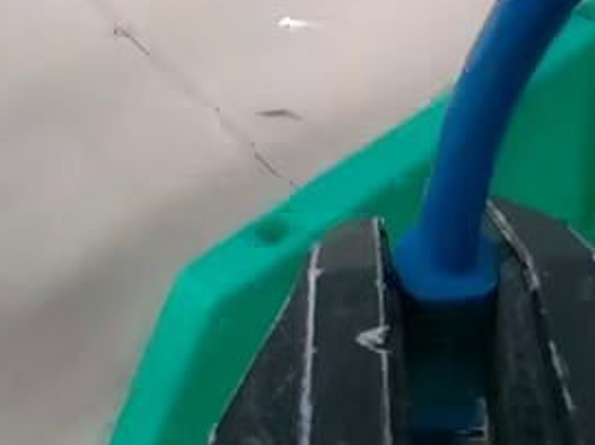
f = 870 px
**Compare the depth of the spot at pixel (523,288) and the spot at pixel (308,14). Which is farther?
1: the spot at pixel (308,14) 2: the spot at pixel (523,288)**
1

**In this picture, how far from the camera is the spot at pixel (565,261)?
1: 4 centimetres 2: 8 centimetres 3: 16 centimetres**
2

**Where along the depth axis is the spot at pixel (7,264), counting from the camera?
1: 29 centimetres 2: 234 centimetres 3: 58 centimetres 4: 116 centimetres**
1

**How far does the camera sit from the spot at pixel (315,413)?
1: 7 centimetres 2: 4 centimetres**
1

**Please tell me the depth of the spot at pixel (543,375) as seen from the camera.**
7 centimetres

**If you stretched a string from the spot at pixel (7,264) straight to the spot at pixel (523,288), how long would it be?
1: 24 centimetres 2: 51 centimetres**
1

